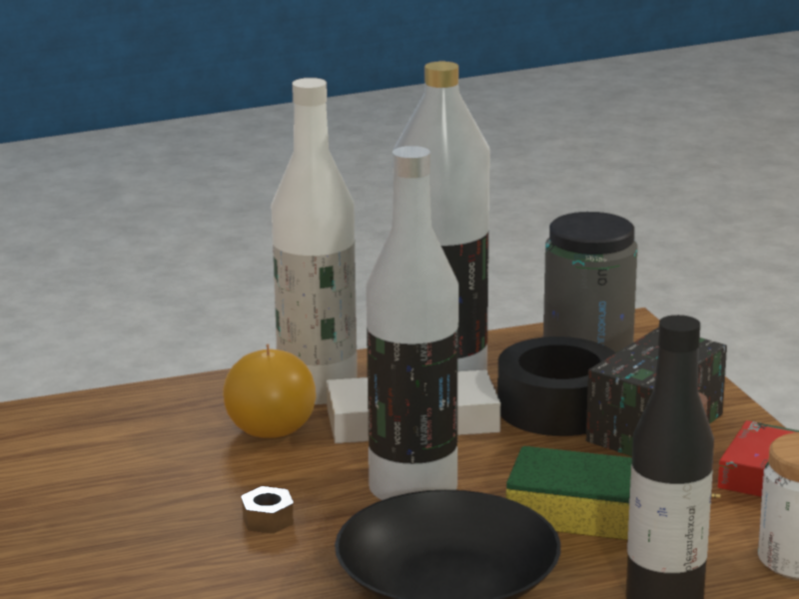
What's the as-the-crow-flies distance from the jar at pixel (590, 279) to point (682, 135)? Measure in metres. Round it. 2.9
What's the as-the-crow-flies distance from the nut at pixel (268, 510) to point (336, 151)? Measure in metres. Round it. 3.1
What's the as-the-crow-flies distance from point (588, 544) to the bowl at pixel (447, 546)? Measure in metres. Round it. 0.1
